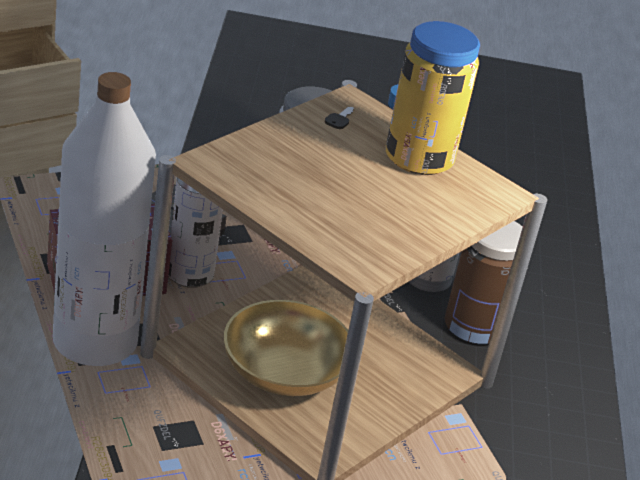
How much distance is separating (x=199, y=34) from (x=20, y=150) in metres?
1.02

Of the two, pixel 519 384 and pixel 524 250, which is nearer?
pixel 524 250

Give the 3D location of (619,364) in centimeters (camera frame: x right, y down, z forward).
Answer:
(62.0, 25.8, 298.2)

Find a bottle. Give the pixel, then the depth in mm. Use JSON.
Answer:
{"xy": [103, 229], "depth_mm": 1365}

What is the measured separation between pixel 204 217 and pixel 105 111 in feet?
0.79

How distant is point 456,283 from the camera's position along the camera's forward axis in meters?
1.56

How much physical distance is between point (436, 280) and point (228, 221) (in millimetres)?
257

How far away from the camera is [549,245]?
1761 millimetres

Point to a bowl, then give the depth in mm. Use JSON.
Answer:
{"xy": [286, 346], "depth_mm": 1511}

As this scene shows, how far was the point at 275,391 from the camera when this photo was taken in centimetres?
142.2

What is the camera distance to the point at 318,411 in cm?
144.5

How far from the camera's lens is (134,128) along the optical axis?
1.34 meters

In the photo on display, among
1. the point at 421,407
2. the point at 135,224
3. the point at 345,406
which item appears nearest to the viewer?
the point at 345,406

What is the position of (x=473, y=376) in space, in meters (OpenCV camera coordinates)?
(0.162, 0.144, 1.524)

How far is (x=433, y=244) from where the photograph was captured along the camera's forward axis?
1.31 meters

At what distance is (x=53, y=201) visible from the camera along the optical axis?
5.517 ft

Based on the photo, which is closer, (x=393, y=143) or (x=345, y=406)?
(x=345, y=406)

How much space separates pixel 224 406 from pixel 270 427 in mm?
52

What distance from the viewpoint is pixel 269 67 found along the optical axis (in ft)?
6.59
